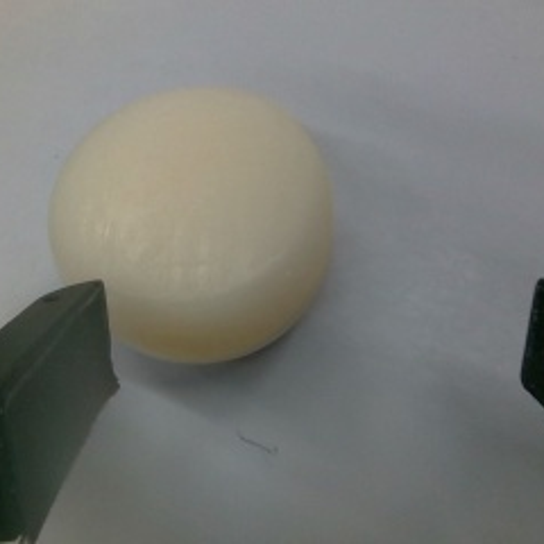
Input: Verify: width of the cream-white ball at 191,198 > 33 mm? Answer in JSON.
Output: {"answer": true}
